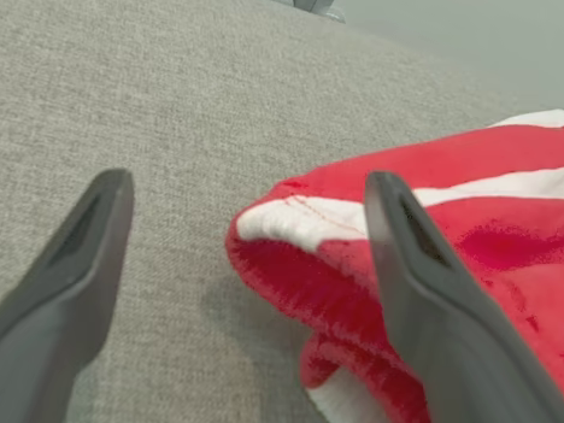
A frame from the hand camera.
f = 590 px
Input: Of the spot at <438, 353> and the spot at <151, 191>, which lies nearer to the camera?
Output: The spot at <438, 353>
Input: Of the spot at <60, 325> and the spot at <241, 118>, which lies nearer to the camera?
Output: The spot at <60, 325>
Input: Of the spot at <63, 107> and the spot at <54, 304>, which lies nearer to the camera?
Output: The spot at <54, 304>
Input: How far into the scene is the spot at <47, 297>, counting from the camera, in cm? No need to be exact. Write numbers in words.
Output: Eight centimetres
